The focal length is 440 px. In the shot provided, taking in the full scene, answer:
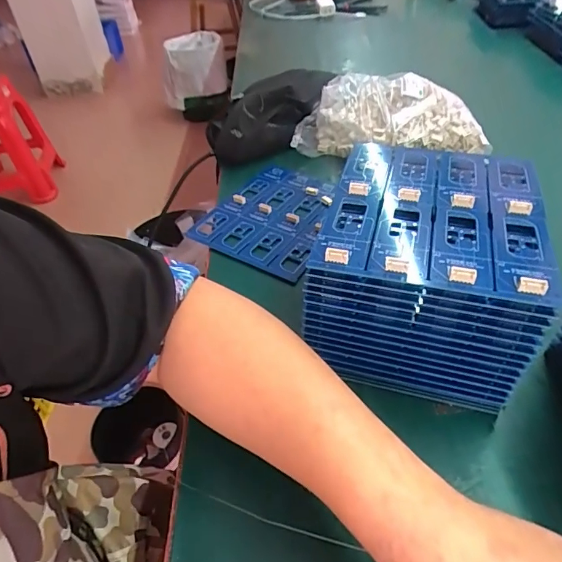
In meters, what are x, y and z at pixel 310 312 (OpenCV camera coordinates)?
(0.023, 0.024, 0.343)

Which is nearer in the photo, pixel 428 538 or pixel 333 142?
pixel 428 538

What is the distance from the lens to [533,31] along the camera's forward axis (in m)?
0.89

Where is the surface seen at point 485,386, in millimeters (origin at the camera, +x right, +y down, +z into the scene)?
(153, 79, 333)

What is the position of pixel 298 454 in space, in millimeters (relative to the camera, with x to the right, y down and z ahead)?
(10, 96, 247)

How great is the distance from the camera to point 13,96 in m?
2.29

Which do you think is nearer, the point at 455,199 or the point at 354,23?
the point at 455,199

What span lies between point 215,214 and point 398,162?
256 mm

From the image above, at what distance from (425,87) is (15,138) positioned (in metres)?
2.26

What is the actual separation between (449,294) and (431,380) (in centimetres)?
8.8

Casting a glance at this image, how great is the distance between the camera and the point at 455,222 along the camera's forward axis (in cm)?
33.6

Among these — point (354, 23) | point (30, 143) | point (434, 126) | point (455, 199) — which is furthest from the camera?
point (30, 143)

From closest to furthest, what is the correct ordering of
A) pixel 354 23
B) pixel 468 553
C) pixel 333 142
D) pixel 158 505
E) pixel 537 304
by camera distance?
pixel 468 553 < pixel 537 304 < pixel 158 505 < pixel 333 142 < pixel 354 23

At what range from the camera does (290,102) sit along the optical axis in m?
0.69

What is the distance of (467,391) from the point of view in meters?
0.34

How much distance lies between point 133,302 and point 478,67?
3.613 ft

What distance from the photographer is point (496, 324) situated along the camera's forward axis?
0.29 metres

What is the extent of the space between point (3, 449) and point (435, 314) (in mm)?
285

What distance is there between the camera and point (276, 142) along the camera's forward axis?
0.69 meters

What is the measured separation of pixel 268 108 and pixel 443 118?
0.27 metres

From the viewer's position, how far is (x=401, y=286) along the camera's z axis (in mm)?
299

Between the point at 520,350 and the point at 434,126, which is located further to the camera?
the point at 434,126

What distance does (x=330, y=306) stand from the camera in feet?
1.09
